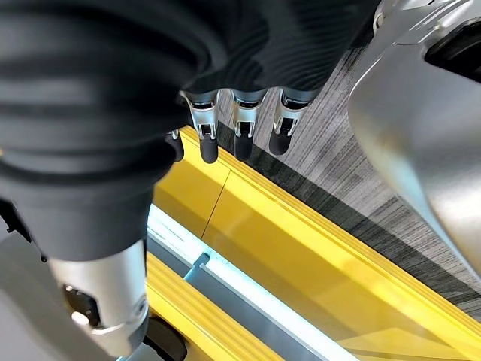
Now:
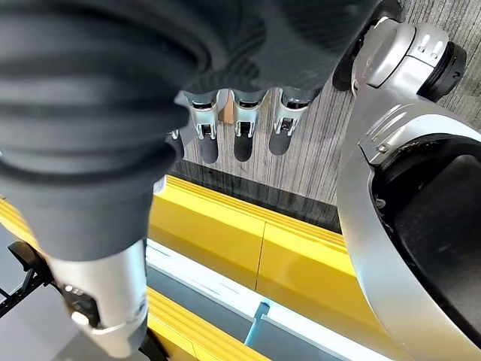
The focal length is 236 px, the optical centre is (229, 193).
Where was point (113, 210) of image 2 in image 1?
on the gripper
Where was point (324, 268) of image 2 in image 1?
[274, 227]
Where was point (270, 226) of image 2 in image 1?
[234, 176]
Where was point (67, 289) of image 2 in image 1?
on the gripper
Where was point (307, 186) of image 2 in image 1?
hidden
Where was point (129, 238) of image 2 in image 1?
on the gripper
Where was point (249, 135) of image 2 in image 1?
on the gripper
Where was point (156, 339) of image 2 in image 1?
hidden
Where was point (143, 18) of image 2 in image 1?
on the gripper
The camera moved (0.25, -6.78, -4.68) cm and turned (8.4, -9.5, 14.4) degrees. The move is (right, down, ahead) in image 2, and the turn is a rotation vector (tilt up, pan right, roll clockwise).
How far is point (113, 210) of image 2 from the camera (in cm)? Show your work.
Match in image 1: it moves with the camera, so can't triangulate
Depth by eye ≈ 5.5 cm
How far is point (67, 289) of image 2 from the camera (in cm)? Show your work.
Match in image 1: it moves with the camera, so can't triangulate
Depth by eye ≈ 6.3 cm
